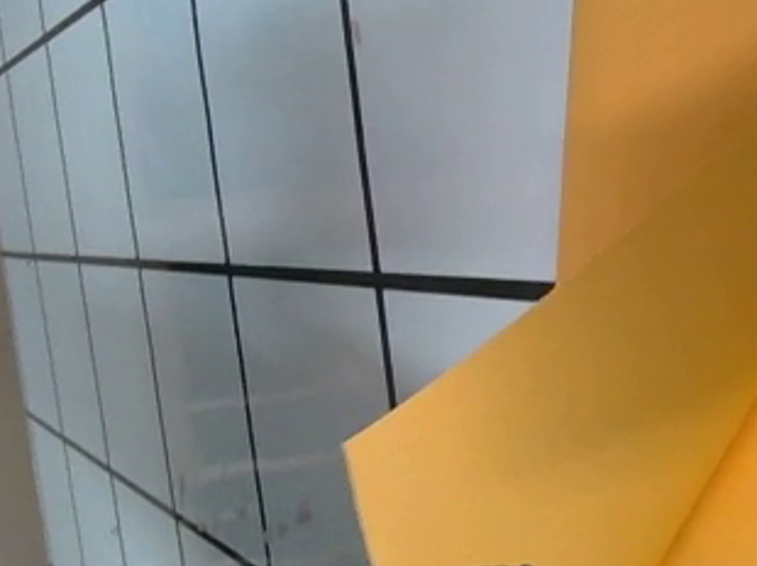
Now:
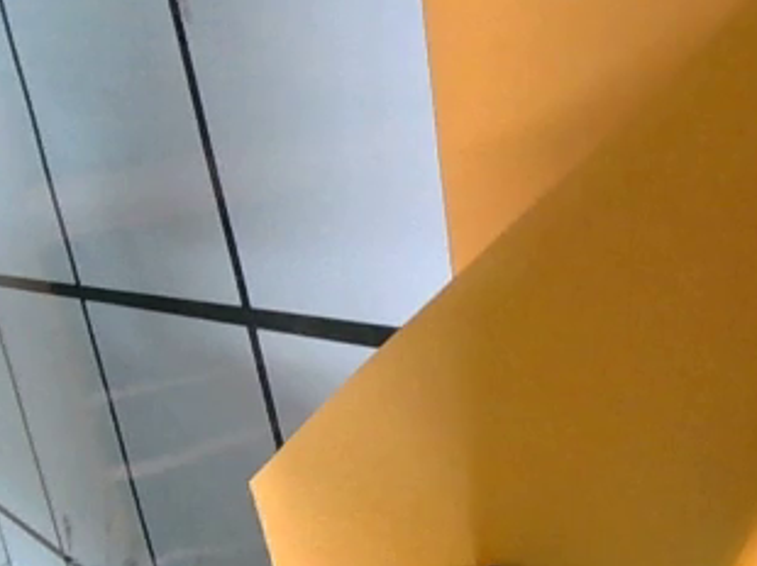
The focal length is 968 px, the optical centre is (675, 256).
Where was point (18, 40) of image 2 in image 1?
[206, 59]
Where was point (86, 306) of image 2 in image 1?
[232, 281]
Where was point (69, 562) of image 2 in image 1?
[179, 520]
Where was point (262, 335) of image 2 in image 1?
[388, 296]
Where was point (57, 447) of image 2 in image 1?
[184, 412]
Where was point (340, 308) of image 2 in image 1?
[456, 267]
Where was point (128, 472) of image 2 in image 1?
[249, 427]
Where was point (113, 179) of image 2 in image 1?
[274, 171]
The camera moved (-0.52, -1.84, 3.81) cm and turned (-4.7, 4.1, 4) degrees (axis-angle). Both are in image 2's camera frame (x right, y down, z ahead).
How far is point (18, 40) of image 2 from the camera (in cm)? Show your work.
Same point in image 1: (206, 59)
Lens distortion: too large to triangulate
Estimated depth ≈ 23.1 cm
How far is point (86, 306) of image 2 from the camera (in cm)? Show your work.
Same point in image 1: (232, 281)
Lens distortion: small
Without the rotation = (232, 281) rotated by (4.7, -4.1, -4) degrees = (145, 236)
Parallax in y = 236 - 306 = -70 px
Pixels from centre = 236 - 256 = -20 px
Depth = (focal length × move down - pixels from centre × move ahead) / parallax = (968 × (-1.84) - (-20) × 3.81) / (-70) = (-1781.12 - (-76.2)) / (-70) = -1704.92 / (-70) = 24.4 cm
